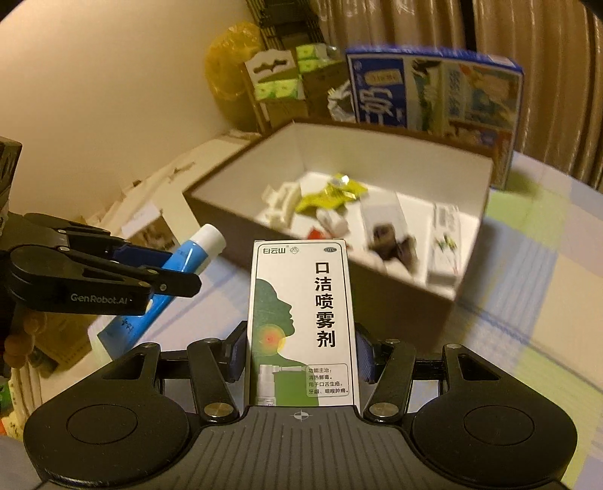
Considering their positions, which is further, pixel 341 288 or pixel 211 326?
pixel 211 326

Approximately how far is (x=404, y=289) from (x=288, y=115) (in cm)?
123.4

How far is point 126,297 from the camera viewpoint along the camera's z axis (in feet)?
0.437

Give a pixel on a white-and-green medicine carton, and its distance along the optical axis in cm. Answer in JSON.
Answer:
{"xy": [301, 320], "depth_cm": 12.9}

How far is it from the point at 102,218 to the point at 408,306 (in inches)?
62.00

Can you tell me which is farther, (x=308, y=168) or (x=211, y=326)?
(x=308, y=168)

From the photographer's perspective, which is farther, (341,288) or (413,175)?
(413,175)

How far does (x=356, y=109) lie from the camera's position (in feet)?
1.411

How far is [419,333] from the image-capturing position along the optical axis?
0.735 ft

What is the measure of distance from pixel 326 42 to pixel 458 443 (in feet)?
7.237

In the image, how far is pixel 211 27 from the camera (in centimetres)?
117.8

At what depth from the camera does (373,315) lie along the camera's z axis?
0.254 m

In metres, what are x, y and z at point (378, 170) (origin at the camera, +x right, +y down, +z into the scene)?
(0.125, -0.145, 0.430)

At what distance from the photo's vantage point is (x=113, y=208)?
1.292m

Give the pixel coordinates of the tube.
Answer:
(181,268)

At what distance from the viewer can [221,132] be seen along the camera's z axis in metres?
1.652

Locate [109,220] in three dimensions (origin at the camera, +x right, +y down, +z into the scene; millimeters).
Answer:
(-987, -205, 1204)

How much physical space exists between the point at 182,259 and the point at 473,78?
44.3 centimetres

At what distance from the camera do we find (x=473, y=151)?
0.984 ft
